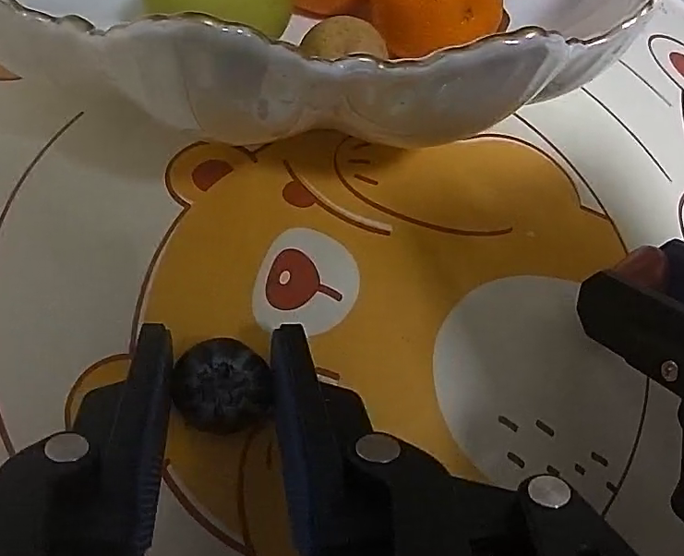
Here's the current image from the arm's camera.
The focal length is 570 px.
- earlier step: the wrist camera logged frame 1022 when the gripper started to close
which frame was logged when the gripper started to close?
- it was frame 1022.
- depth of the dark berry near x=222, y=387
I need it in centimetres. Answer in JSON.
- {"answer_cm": 11.4}
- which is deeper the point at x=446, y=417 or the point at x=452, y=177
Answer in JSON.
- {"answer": "point at x=452, y=177"}
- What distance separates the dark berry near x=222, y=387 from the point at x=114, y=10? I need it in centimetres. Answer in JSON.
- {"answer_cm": 14.9}
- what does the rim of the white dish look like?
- wavy with a gold edge
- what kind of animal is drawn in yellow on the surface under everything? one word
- bear
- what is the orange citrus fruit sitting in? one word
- bowl
